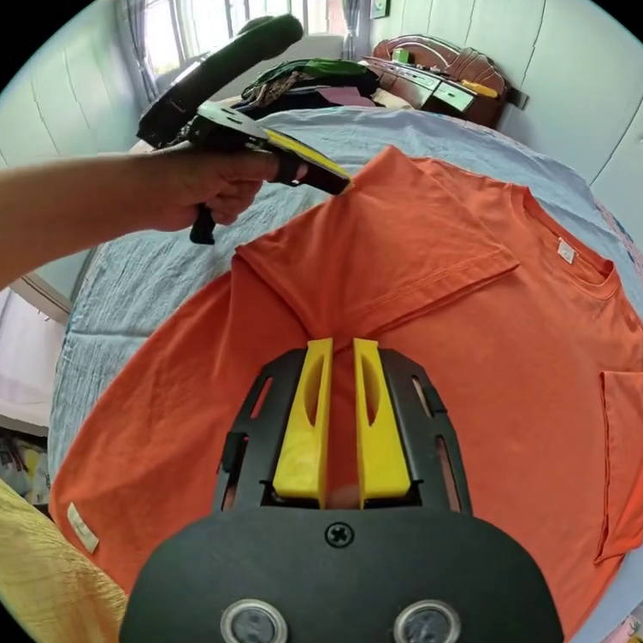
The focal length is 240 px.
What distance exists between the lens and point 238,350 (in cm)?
15.3

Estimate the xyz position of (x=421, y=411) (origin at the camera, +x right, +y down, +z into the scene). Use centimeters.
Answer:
(3.4, 3.1, 7.4)

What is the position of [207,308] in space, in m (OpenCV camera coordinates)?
(-0.087, -0.012, 0.173)

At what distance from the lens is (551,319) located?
0.15m

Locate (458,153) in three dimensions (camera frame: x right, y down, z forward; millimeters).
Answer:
(212, -284, 300)

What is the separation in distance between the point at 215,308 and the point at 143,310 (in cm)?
8.7

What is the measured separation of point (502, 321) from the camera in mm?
154

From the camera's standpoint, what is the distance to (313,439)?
6.9 cm

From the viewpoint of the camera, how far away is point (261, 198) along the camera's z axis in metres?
0.25

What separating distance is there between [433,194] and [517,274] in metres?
0.12

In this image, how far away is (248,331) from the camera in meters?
0.16

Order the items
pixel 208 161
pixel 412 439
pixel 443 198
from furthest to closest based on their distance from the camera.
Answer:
pixel 443 198 → pixel 208 161 → pixel 412 439

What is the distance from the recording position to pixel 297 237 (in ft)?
0.63

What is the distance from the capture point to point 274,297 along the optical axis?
16.8 centimetres

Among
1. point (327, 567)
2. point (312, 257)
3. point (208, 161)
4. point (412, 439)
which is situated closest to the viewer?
point (327, 567)

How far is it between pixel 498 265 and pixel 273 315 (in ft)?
0.66

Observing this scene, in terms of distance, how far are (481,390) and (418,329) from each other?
0.06 m

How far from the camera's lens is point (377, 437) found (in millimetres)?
68

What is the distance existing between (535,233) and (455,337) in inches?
8.04

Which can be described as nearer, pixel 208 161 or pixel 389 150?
pixel 208 161

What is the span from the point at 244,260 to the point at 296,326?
7.2cm

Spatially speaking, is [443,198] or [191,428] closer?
[191,428]
